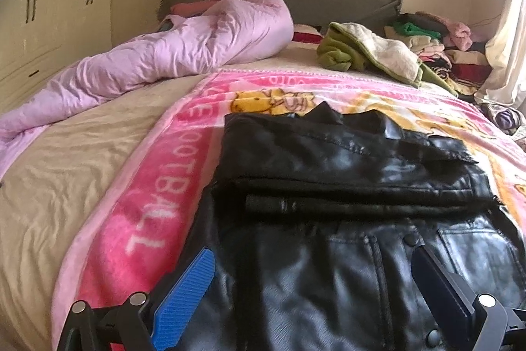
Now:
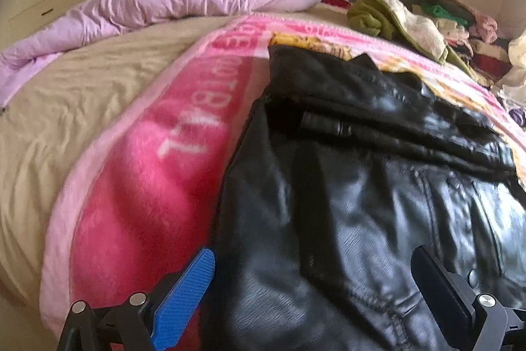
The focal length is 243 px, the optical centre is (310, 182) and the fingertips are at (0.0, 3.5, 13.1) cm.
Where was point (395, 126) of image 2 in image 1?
[343, 192]
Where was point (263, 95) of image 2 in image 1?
[212, 181]
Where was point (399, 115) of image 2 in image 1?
[354, 172]
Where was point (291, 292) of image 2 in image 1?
out of view
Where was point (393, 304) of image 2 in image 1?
out of view
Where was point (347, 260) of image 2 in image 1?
[278, 345]
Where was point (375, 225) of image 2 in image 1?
[313, 306]
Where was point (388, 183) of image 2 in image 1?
[330, 259]
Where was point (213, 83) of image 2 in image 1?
[174, 166]
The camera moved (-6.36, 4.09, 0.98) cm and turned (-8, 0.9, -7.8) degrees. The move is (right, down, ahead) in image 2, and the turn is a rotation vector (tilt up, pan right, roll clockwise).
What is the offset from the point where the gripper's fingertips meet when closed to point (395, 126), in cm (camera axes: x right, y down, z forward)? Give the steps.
Same point in image 1: (343, 192)
Lens distortion: too large to triangulate
Depth by eye ≈ 25.9 cm
Right of the camera ≈ 9.6 cm
Down from the camera ≈ -6.3 cm
Offset = (right, down, depth) - fingertips = (9.6, -6.3, 25.9) - (0.0, 3.5, 13.1) = (9.6, -9.8, 12.8) cm
Would closing now pinch that exact spot? no
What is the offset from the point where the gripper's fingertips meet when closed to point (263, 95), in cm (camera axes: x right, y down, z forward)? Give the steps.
Same point in image 1: (212, 181)
Lens distortion: too large to triangulate
Depth by eye ≈ 25.2 cm
Right of the camera ≈ -5.2 cm
Down from the camera ≈ -9.5 cm
Offset = (right, down, depth) - fingertips = (-5.2, -9.5, 25.2) - (0.0, 3.5, 13.1) = (-5.2, -13.0, 12.1) cm
Would closing now pinch that exact spot? no
